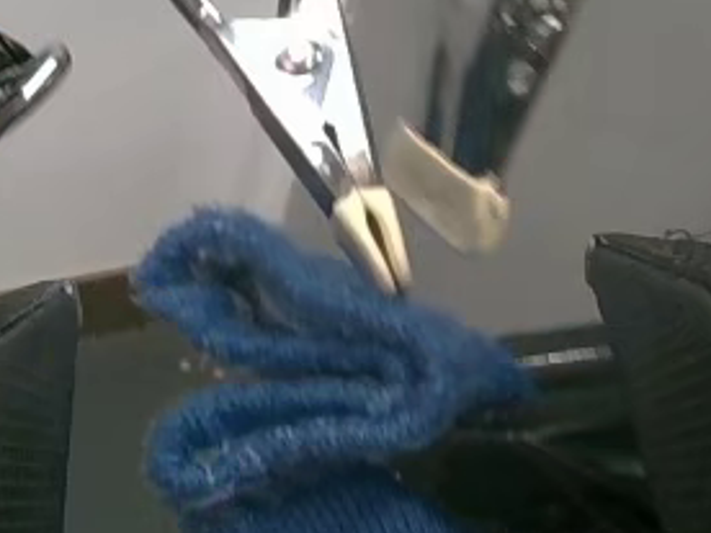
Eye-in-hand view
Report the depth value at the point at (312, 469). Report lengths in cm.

12.7 centimeters

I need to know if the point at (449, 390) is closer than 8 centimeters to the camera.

nope

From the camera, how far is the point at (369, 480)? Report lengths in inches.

5.2 inches

